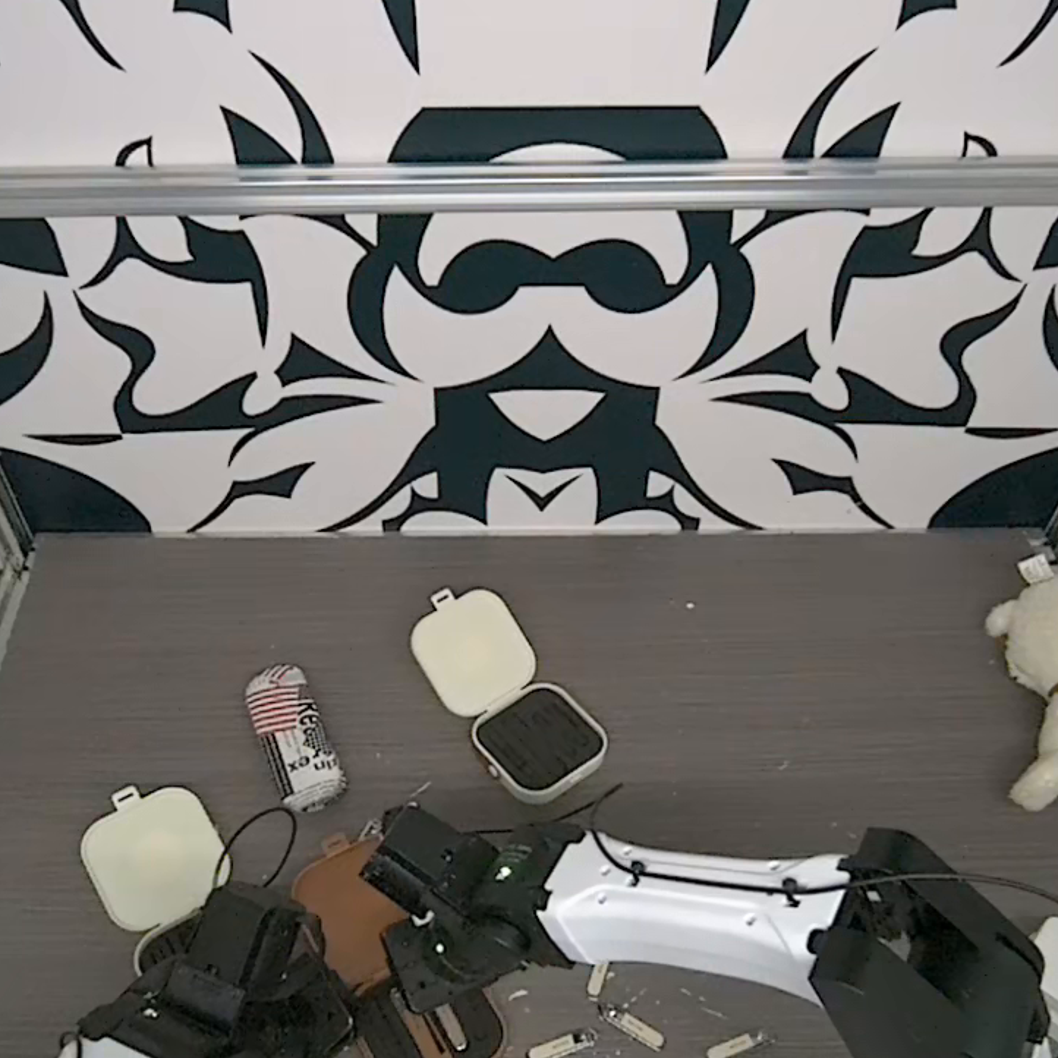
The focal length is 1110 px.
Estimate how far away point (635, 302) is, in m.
1.05
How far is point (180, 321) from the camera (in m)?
1.06
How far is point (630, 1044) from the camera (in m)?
0.88
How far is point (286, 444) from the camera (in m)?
1.18
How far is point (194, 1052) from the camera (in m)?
0.62
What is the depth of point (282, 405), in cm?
114.0
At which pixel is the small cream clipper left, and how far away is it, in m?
(564, 1047), 0.877 m
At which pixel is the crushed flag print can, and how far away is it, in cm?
(309, 767), 100.0 cm
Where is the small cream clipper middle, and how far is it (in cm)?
(652, 1035), 88.0 cm
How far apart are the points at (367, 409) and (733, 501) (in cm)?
42.0
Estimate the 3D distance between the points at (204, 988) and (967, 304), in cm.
90.6
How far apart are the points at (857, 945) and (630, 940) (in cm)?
14.3
